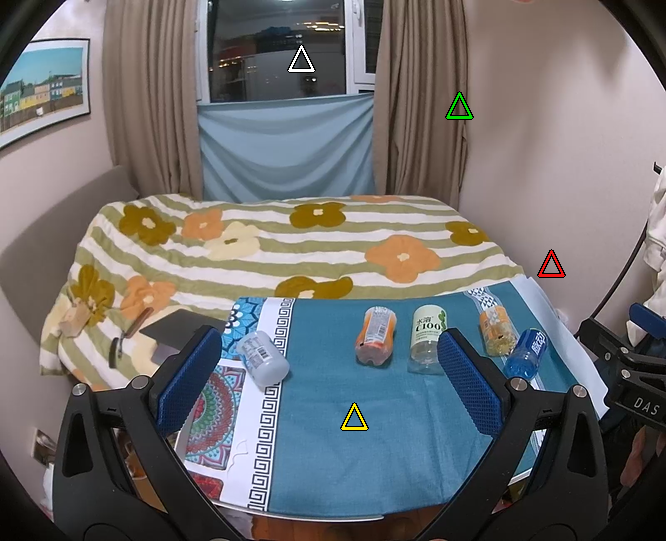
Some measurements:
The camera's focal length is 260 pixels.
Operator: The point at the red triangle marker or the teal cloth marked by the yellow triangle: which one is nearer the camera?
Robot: The teal cloth marked by the yellow triangle is closer to the camera.
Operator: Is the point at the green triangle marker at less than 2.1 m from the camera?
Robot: yes
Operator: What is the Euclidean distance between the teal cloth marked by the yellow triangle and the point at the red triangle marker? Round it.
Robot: It comes to 0.98 m.
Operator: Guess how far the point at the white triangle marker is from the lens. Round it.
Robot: It's roughly 1.20 m from the lens.
